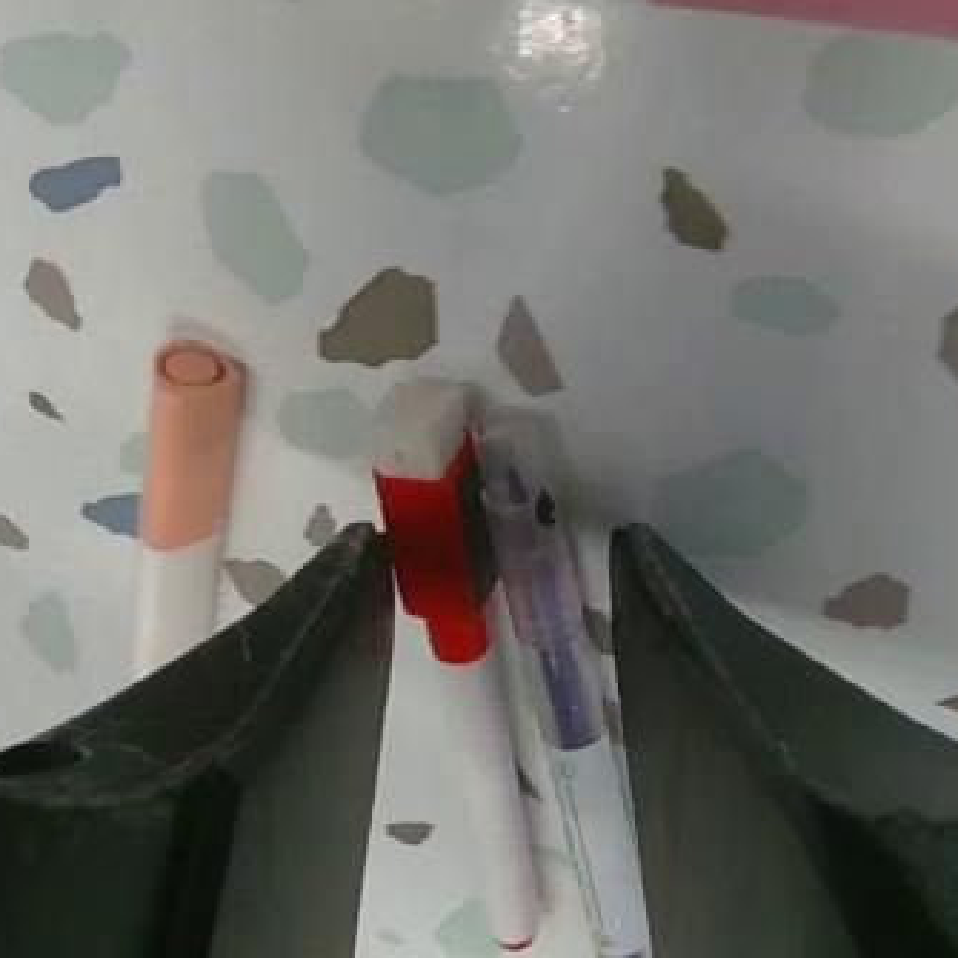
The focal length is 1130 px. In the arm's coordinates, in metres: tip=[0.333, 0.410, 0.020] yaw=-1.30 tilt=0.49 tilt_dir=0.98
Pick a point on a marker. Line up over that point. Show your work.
Marker: pixel (195, 398)
Where the gripper would land: (498, 538)
Gap right in the picture: about -0.043 m
Gap up in the picture: about 0.015 m
Picture right, in the arm's axes = (cos(yaw), sin(yaw)) = (cos(-1.30), sin(-1.30)) = (0.267, -0.964)
Picture up, in the arm's axes = (-sin(yaw), cos(yaw)) = (0.964, 0.267)
Move = gap right * picture right + gap up * picture up = -0.043 * (0.267, -0.964) + 0.015 * (0.964, 0.267) = (0.003, 0.045) m
Goal = tip + move = (0.333, 0.410) + (0.003, 0.045) = (0.336, 0.455) m
Distance to move = sqrt(0.003^2 + 0.045^2) = 0.045 m
Lined up before the move (within 0.02 m)? 0.045 >= 0.02, so no
